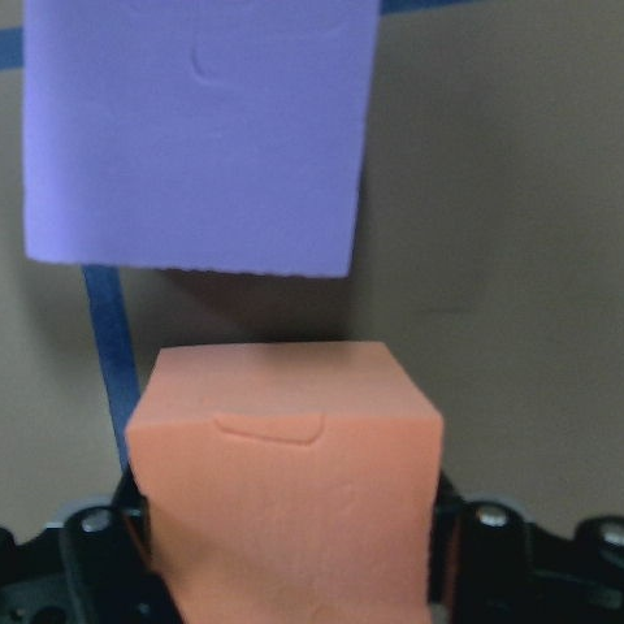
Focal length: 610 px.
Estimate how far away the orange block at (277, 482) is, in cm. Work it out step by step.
Actual size ≈ 5.4 cm
Opposite edges: (138, 482), (436, 482)
Size in the image = 436 - 138 = 298 px
Distance from the camera = focal length · actual size / size in the image = 610 · 5.4 / 298 = 11.1 cm
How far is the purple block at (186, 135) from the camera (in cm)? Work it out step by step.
Actual size ≈ 5.9 cm
Opposite edges: (23, 134), (363, 138)
Size in the image = √((363 - 23)² + (138 - 134)²) = 340 px
Distance from the camera = focal length · actual size / size in the image = 610 · 5.9 / 340 = 10.6 cm
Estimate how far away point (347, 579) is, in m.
0.113
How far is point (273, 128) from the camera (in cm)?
10.3
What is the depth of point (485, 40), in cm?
15.9
